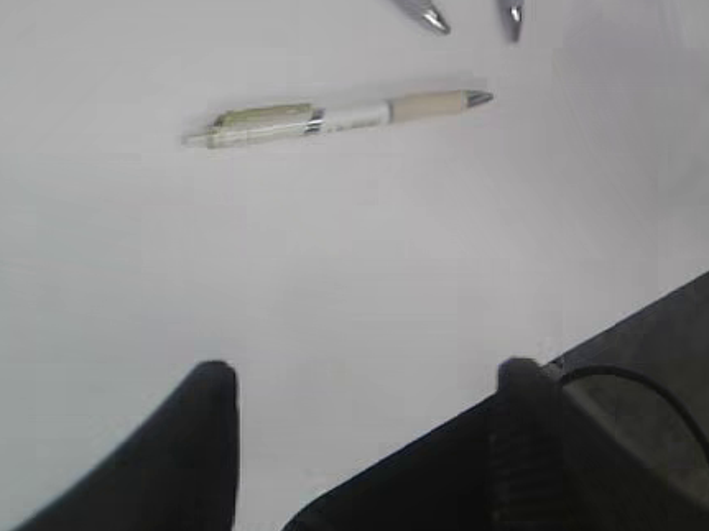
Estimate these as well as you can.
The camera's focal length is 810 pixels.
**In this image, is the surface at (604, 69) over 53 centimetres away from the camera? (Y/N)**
N

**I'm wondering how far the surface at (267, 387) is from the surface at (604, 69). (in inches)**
Roughly 9.2 inches

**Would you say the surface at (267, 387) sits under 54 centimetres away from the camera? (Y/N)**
Y

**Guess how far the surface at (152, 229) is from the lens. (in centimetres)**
Roughly 35.6 centimetres

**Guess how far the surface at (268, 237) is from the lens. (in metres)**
Roughly 0.370 metres

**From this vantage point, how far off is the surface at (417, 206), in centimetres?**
Roughly 38.9 centimetres

